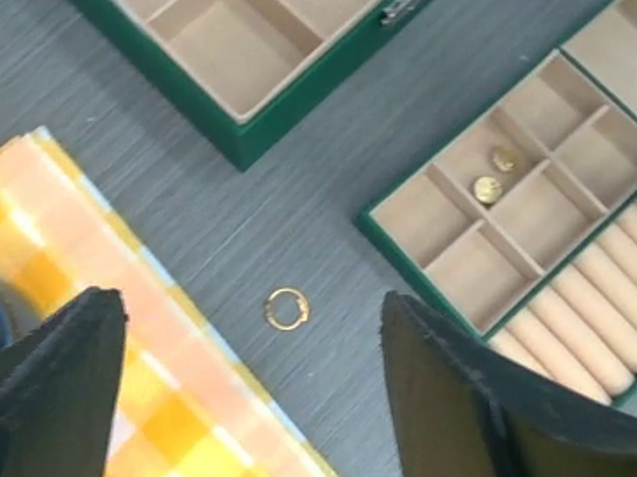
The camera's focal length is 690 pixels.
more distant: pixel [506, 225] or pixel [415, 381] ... pixel [506, 225]
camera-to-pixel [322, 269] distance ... 369 mm
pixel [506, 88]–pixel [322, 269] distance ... 143 mm
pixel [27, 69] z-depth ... 380 mm
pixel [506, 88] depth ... 387 mm
